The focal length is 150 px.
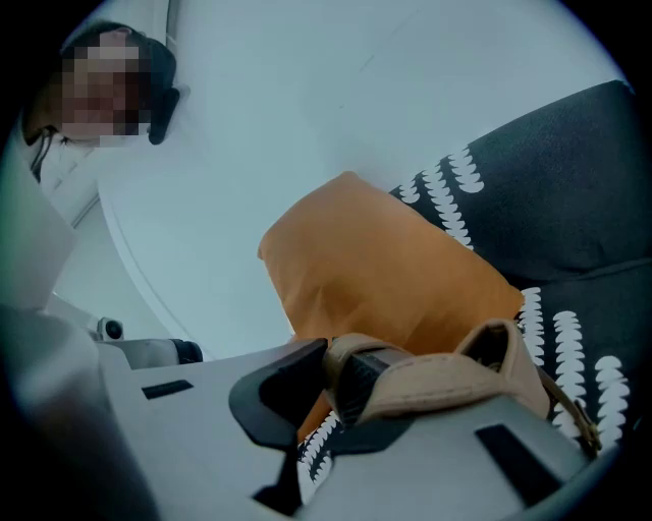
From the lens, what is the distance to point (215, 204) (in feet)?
3.46

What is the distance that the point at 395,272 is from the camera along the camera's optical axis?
217mm

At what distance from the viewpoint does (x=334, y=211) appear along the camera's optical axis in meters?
0.30

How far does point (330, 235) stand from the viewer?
27.3cm

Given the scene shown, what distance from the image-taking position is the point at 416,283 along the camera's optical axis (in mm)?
206

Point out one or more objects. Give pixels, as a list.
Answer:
- tan strap [448, 378]

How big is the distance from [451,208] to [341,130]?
38.2cm

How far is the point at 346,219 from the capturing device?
27.9 centimetres

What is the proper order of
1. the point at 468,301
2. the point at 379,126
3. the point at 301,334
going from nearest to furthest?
the point at 468,301, the point at 301,334, the point at 379,126

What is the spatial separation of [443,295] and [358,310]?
130 mm

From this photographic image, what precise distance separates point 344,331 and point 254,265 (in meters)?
1.10

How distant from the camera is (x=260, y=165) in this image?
73.9 centimetres

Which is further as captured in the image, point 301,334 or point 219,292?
point 219,292

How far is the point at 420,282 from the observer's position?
20.5 cm

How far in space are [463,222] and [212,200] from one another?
1.51 m

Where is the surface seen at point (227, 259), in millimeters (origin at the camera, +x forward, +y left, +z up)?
(1059, 759, 14)

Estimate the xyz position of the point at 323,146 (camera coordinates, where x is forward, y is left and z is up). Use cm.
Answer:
(46.2, 1.3, 40.2)

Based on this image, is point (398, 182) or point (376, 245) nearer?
point (376, 245)
